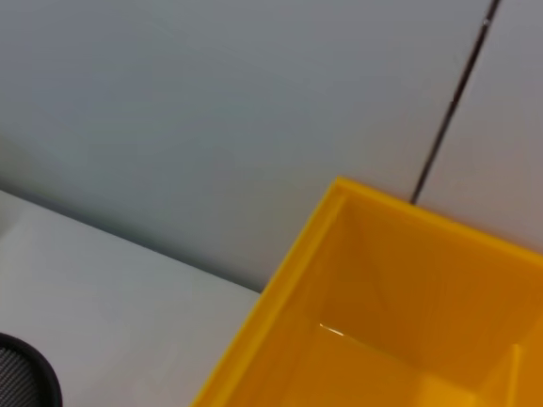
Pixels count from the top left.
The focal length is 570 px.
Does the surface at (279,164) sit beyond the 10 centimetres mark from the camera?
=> yes
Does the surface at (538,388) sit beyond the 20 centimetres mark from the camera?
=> yes
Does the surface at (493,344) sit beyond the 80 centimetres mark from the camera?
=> no
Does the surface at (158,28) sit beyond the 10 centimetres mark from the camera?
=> yes
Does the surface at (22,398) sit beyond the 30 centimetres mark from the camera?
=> no
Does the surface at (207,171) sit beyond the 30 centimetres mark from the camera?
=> yes
